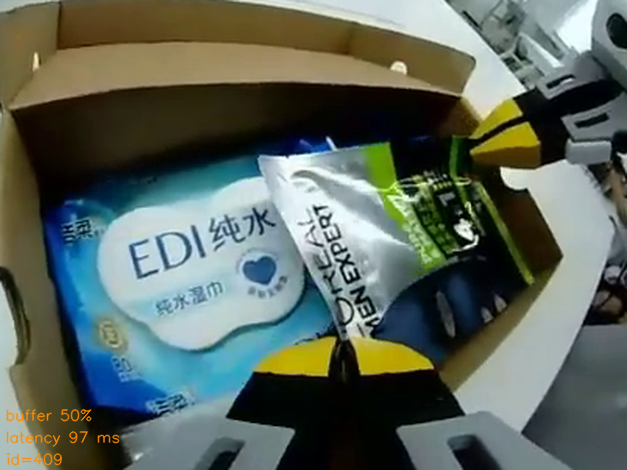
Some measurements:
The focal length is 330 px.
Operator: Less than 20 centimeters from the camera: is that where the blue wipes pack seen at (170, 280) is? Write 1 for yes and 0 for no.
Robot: 1
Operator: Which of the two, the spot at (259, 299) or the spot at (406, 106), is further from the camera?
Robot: The spot at (406, 106).
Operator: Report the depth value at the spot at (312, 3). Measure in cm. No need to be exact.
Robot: Approx. 38 centimeters.
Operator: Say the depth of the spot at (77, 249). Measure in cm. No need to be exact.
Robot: Approx. 13 centimeters.
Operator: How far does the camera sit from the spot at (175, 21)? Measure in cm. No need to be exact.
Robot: Approx. 21 centimeters.
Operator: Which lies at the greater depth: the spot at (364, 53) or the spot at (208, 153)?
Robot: The spot at (364, 53).
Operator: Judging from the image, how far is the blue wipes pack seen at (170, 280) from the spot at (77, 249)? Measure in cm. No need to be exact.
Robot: Approx. 5 centimeters.
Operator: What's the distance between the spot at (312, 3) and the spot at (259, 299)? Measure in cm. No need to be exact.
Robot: Approx. 42 centimeters.
